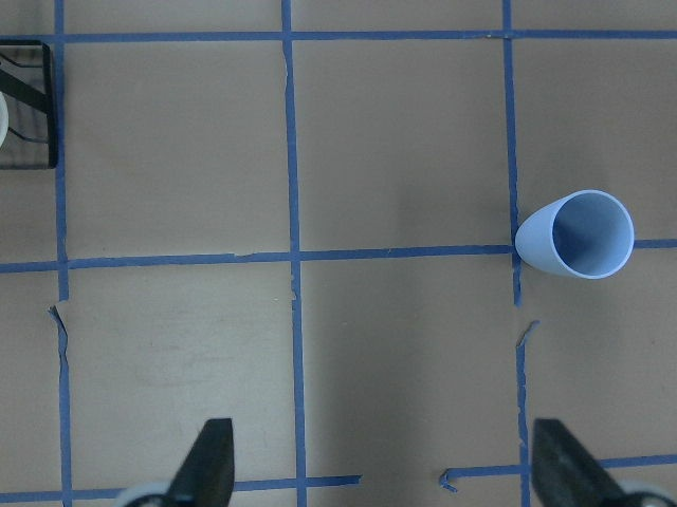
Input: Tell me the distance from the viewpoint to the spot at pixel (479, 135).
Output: 21.0 inches
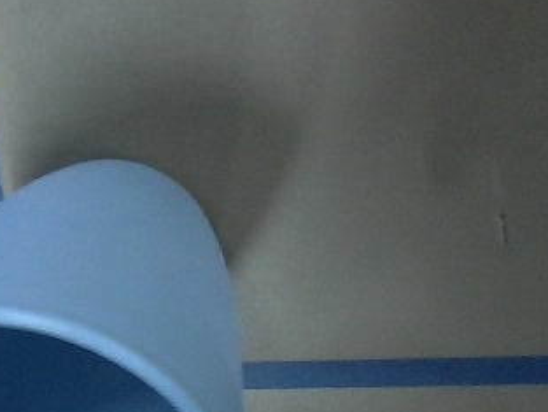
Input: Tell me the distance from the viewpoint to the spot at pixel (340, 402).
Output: 9.5 inches
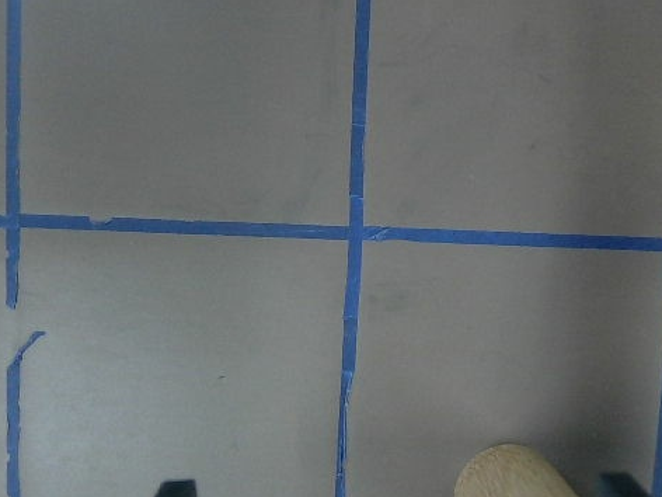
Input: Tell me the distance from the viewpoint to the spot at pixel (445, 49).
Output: 17.7 inches
